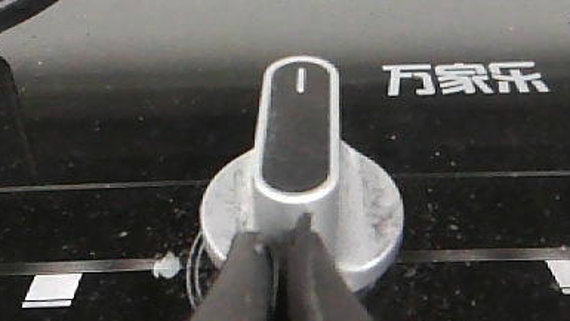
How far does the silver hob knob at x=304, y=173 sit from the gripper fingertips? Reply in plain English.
My estimate: 2.2 centimetres.
